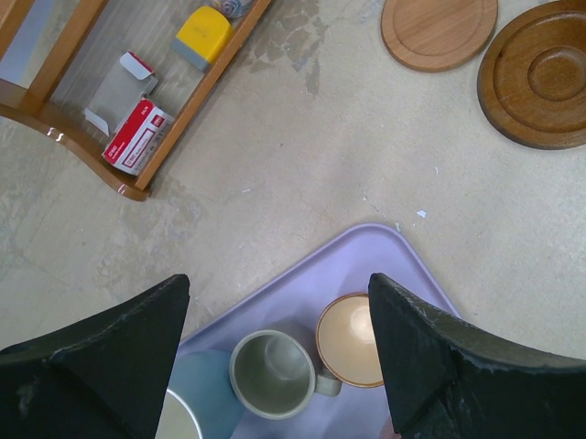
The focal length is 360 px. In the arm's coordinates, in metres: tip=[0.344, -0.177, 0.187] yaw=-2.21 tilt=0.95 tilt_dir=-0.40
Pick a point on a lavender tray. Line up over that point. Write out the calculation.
Lavender tray: pixel (339, 270)
Going straight down, the gripper lands at: (343, 266)
Gap right in the picture: about -0.004 m
Gap up in the picture: about -0.003 m
Picture right, in the arm's axes = (cos(yaw), sin(yaw)) = (cos(-2.21), sin(-2.21)) = (-0.597, -0.803)
Picture up, in the arm's axes = (-sin(yaw), cos(yaw)) = (0.803, -0.597)
Move = gap right * picture right + gap up * picture up = -0.004 * (-0.597, -0.803) + (-0.003) * (0.803, -0.597) = (0.000, 0.005) m
New position = tip + move = (0.344, -0.177) + (0.000, 0.005) = (0.344, -0.172) m
Length of the move = sqrt(0.000^2 + 0.005^2) = 0.005 m
Lined up before the move (within 0.02 m)? 0.005 < 0.02, so yes
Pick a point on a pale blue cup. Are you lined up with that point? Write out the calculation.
Pale blue cup: pixel (200, 384)
Going straight down, the gripper lands at: (343, 266)
Gap right in the picture: about -0.089 m
Gap up in the picture: about -0.081 m
Picture right, in the arm's axes = (cos(yaw), sin(yaw)) = (cos(-2.21), sin(-2.21)) = (-0.597, -0.803)
Picture up, in the arm's axes = (-sin(yaw), cos(yaw)) = (0.803, -0.597)
Move = gap right * picture right + gap up * picture up = -0.089 * (-0.597, -0.803) + (-0.081) * (0.803, -0.597) = (-0.012, 0.120) m
New position = tip + move = (0.344, -0.177) + (-0.012, 0.120) = (0.332, -0.057) m
Length of the move = sqrt((-0.012)^2 + 0.120^2) = 0.121 m
Lined up (within 0.02 m)? 0.121 >= 0.02, so no
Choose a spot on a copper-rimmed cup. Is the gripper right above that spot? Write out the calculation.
Copper-rimmed cup: pixel (344, 334)
Going straight down, the gripper lands at: (343, 266)
Gap right in the picture: about 0.008 m
Gap up in the picture: about -0.046 m
Picture right, in the arm's axes = (cos(yaw), sin(yaw)) = (cos(-2.21), sin(-2.21)) = (-0.597, -0.803)
Picture up, in the arm's axes = (-sin(yaw), cos(yaw)) = (0.803, -0.597)
Move = gap right * picture right + gap up * picture up = 0.008 * (-0.597, -0.803) + (-0.046) * (0.803, -0.597) = (-0.042, 0.021) m
New position = tip + move = (0.344, -0.177) + (-0.042, 0.021) = (0.302, -0.156) m
Length of the move = sqrt((-0.042)^2 + 0.021^2) = 0.047 m
Lined up (within 0.02 m)? 0.047 >= 0.02, so no
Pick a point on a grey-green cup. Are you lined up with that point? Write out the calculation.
Grey-green cup: pixel (277, 370)
Going straight down, the gripper lands at: (343, 266)
Gap right in the picture: about -0.057 m
Gap up in the picture: about -0.091 m
Picture right, in the arm's axes = (cos(yaw), sin(yaw)) = (cos(-2.21), sin(-2.21)) = (-0.597, -0.803)
Picture up, in the arm's axes = (-sin(yaw), cos(yaw)) = (0.803, -0.597)
Move = gap right * picture right + gap up * picture up = -0.057 * (-0.597, -0.803) + (-0.091) * (0.803, -0.597) = (-0.039, 0.100) m
New position = tip + move = (0.344, -0.177) + (-0.039, 0.100) = (0.305, -0.077) m
Length of the move = sqrt((-0.039)^2 + 0.100^2) = 0.107 m
Lined up (within 0.02 m)? 0.107 >= 0.02, so no
